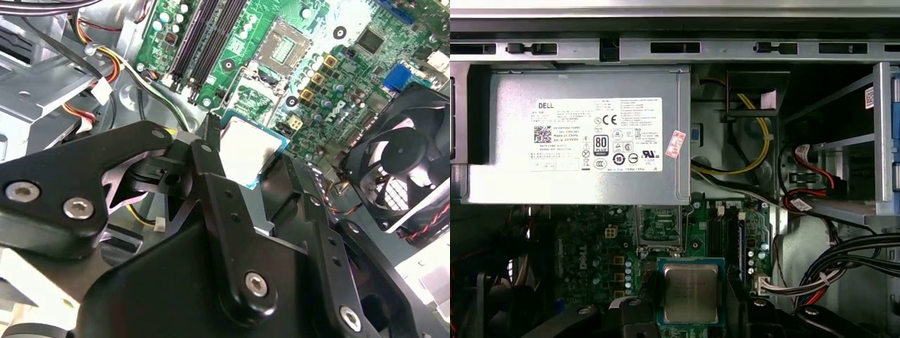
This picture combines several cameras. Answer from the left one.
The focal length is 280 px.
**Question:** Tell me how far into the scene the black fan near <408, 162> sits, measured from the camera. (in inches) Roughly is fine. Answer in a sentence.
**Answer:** From where the picture was taken, the black fan near <408, 162> is about 8 inches away.

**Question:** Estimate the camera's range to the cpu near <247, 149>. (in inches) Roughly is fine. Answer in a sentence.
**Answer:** From the viewpoint of this photo, the cpu near <247, 149> is 6 inches away.

